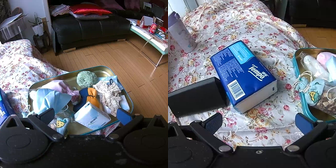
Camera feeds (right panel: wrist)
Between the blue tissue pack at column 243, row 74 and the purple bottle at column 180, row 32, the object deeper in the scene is the purple bottle.
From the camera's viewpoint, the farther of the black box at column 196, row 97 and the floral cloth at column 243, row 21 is the floral cloth.
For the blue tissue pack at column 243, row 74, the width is 8.8 centimeters.
